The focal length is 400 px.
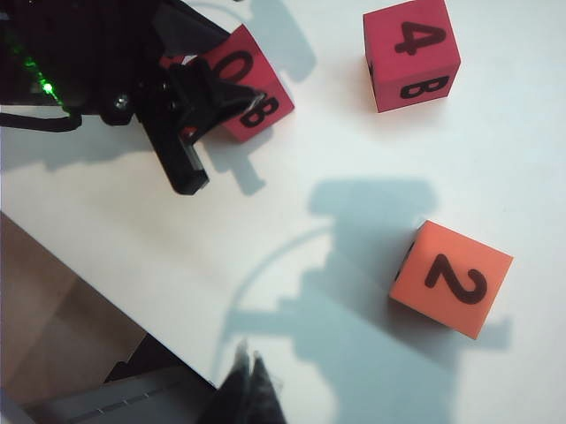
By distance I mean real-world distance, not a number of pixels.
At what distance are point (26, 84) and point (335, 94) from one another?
0.21m

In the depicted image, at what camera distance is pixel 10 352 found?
123.3 centimetres

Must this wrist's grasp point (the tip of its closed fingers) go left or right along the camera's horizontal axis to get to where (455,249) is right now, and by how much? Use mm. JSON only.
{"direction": "right", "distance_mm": 105}

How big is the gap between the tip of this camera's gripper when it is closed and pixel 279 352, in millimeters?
209

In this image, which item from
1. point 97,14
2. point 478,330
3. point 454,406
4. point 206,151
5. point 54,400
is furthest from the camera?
point 54,400

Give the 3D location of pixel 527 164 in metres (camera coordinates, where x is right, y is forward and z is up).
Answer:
(0.163, 0.276, 0.031)

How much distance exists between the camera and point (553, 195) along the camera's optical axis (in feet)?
0.88

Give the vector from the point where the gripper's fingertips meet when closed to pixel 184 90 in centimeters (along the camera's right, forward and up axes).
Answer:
(-4.2, 10.1, 9.6)

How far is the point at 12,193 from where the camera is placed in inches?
14.40

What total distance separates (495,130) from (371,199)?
0.10m

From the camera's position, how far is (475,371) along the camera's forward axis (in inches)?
10.42

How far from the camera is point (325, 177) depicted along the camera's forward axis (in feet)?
1.00

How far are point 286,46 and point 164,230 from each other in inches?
7.11

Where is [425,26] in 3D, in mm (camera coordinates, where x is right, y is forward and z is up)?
(86, 254, 116)

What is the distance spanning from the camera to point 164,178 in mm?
335

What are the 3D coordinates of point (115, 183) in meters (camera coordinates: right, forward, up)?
(-0.147, 0.344, 0.023)

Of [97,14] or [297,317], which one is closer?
[97,14]

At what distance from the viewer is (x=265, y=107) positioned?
11.55 inches

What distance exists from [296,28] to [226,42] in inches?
2.99

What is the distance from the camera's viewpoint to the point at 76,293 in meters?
1.21

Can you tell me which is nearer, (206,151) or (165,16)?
(165,16)

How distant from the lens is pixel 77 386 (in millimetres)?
1164

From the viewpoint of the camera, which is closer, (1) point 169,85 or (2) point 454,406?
(1) point 169,85

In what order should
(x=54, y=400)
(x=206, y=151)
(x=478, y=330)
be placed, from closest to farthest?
(x=478, y=330) → (x=206, y=151) → (x=54, y=400)

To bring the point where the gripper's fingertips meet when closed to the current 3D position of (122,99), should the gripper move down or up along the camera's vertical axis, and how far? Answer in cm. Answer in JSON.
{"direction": "up", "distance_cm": 9.2}

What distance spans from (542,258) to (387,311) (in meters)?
0.11

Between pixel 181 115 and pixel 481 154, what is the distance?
0.678 ft
